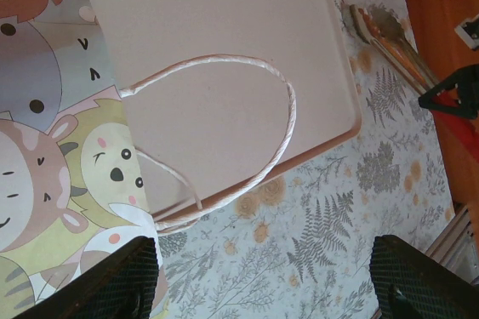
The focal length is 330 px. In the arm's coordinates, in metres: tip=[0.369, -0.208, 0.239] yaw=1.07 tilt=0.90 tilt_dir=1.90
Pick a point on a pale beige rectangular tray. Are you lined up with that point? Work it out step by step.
Pale beige rectangular tray: at (172, 2)
Spot straight below the gripper: (139, 225)
Offset right in the picture: about 0.066 m
Offset up in the picture: about 0.210 m
Picture right, in the arm's axes = (cos(yaw), sin(yaw)) = (cos(1.07), sin(1.07)) = (0.480, 0.877)
Picture up, in the arm's axes = (-sin(yaw), cos(yaw)) = (-0.877, 0.480)
Move = offset right * picture right + offset up * picture up = 0.066 * (0.480, 0.877) + 0.210 * (-0.877, 0.480) = (-0.152, 0.159) m
New position = tip + move = (0.369, -0.208) + (-0.152, 0.159) = (0.217, -0.049) m
Length of the move = sqrt((-0.152)^2 + 0.159^2) = 0.220 m
Lined up (within 0.02 m)? 0.220 >= 0.02, so no
